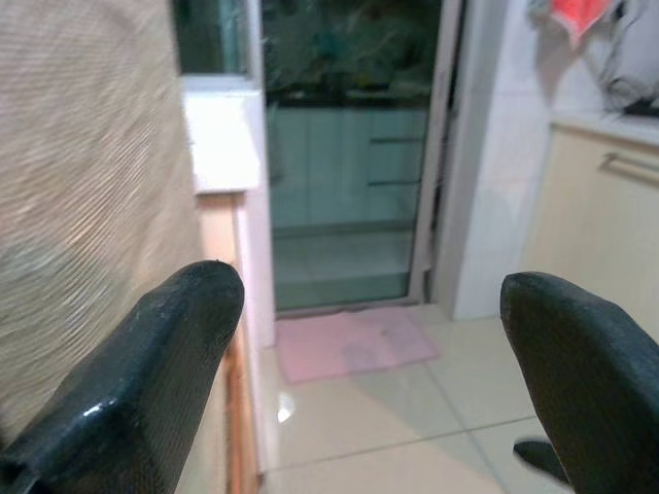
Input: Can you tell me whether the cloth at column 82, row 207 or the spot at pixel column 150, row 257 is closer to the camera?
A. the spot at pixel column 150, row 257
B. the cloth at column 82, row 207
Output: B
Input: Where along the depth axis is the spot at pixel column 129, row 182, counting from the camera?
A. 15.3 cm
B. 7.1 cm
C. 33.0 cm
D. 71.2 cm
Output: A
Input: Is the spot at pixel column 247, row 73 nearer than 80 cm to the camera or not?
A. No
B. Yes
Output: A
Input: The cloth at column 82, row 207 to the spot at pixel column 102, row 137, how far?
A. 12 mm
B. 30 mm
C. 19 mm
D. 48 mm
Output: B
